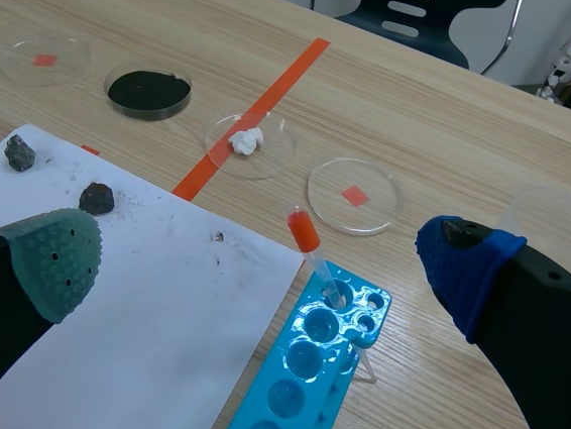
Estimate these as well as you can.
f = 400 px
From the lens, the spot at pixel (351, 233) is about 351 millimetres away.
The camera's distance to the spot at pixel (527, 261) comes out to 78 millimetres.
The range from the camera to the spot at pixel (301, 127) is 424 millimetres.
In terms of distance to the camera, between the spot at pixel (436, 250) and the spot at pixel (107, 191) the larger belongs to the spot at pixel (107, 191).
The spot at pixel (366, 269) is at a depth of 332 millimetres.
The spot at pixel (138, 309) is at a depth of 289 millimetres.
